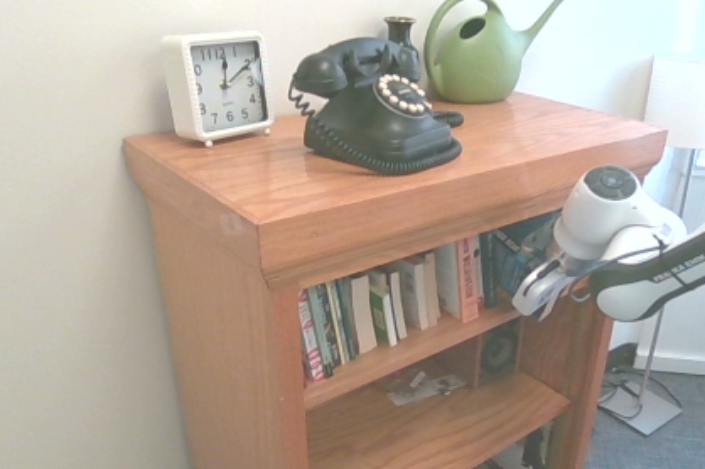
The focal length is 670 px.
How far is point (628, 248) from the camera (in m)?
0.905
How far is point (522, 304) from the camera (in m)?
1.062
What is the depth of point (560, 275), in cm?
104.3
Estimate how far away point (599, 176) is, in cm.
92.0
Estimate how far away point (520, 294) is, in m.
1.054
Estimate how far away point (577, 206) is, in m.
0.935
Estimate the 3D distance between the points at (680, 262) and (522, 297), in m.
0.287
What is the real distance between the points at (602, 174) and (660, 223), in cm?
10.3
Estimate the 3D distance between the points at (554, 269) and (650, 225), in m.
0.163
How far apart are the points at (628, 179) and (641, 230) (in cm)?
7.1
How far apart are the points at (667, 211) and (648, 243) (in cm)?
6.9
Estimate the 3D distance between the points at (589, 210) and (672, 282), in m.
0.153
